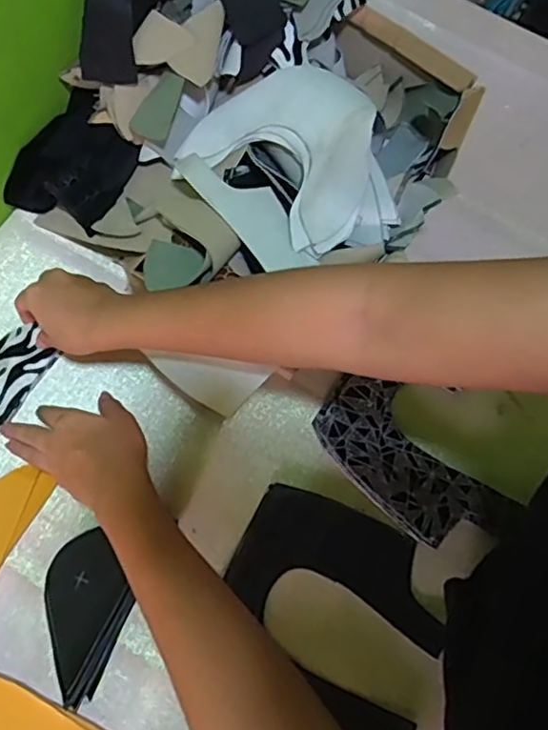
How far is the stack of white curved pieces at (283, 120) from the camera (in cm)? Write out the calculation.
Endpoints: (174, 173), (382, 173)
Actual size ≈ 18.2 cm
Size in pixels = 382 - 174 = 208 px
Focal length ≈ 620 px
Distance from the camera = focal length × actual size / size in pixels = 620 × 18.2 / 208 = 54.2 cm
